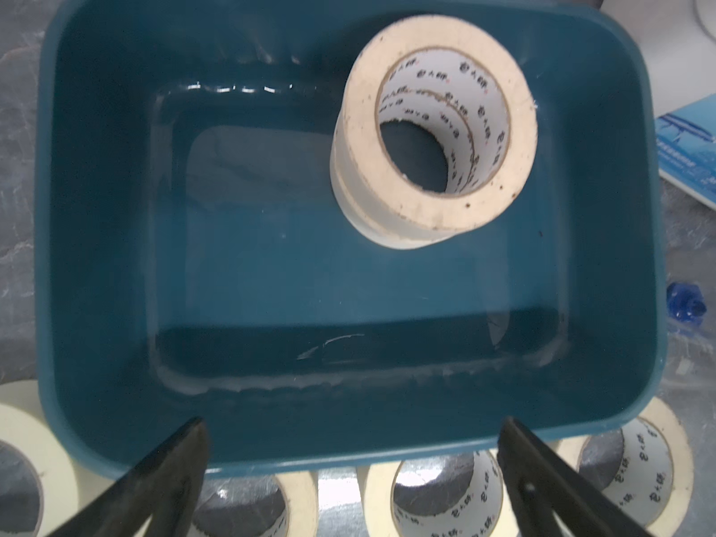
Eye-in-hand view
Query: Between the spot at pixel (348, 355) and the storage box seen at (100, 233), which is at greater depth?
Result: The spot at pixel (348, 355).
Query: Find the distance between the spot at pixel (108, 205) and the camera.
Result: Roughly 17.7 cm.
